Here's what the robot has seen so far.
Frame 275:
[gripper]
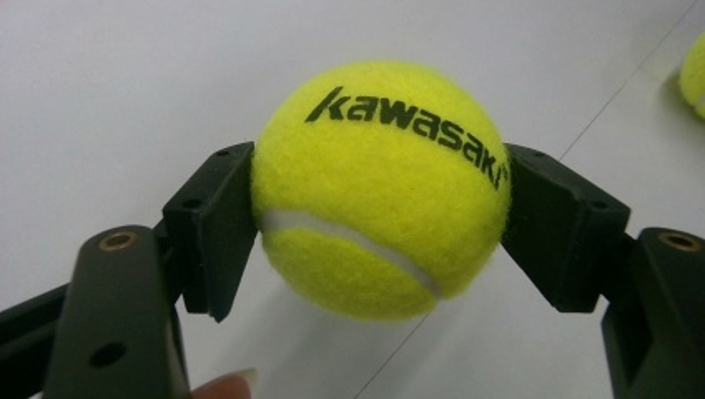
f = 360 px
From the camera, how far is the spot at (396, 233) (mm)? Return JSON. {"answer_mm": 77}
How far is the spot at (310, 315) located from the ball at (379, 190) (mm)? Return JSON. {"answer_mm": 99}
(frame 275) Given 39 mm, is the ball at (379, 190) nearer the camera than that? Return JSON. {"answer": false}
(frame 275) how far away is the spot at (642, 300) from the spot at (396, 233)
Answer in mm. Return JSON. {"answer_mm": 46}
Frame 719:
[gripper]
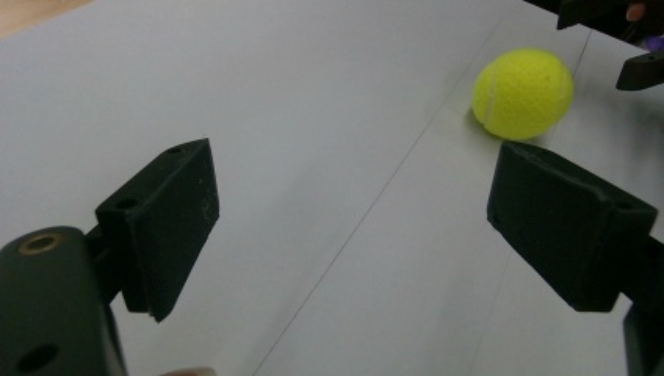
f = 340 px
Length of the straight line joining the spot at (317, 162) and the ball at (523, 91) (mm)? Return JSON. {"answer_mm": 149}
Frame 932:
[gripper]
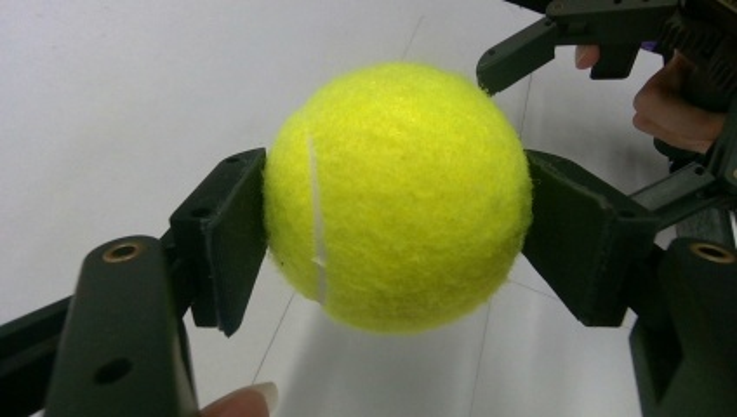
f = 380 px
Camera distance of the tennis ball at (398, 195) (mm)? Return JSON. {"answer_mm": 79}
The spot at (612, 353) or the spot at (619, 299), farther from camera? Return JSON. {"answer": "spot at (612, 353)"}
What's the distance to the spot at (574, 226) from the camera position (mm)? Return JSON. {"answer_mm": 85}
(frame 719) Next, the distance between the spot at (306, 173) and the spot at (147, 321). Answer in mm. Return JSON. {"answer_mm": 122}
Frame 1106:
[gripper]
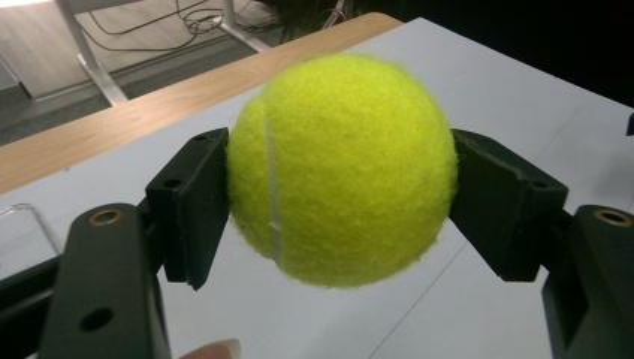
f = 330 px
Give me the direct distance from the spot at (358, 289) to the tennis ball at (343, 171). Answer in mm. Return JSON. {"answer_mm": 185}
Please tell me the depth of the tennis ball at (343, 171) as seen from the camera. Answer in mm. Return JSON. {"answer_mm": 81}
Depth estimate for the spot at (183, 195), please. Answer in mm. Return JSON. {"answer_mm": 74}
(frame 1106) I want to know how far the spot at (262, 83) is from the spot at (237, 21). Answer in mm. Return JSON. {"answer_mm": 1872}
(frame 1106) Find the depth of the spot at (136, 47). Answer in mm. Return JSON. {"answer_mm": 1778}
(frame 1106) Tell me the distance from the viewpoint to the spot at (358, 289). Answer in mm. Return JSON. {"answer_mm": 243}
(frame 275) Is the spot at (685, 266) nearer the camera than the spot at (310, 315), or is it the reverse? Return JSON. {"answer": "spot at (685, 266)"}
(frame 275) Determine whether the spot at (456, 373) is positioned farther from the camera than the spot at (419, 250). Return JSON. {"answer": true}
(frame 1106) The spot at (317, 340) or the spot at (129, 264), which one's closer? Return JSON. {"answer": "spot at (129, 264)"}
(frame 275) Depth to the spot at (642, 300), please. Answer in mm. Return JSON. {"answer_mm": 65}
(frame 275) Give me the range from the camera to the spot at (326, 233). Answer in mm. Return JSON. {"answer_mm": 81}
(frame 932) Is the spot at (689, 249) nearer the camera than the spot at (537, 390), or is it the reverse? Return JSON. {"answer": "spot at (689, 249)"}
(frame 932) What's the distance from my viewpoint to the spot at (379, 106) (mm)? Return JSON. {"answer_mm": 83}
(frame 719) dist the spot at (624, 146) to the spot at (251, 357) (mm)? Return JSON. {"answer_mm": 343}
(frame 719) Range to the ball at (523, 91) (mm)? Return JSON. {"answer_mm": 231}
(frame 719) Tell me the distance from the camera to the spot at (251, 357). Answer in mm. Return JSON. {"answer_mm": 163}
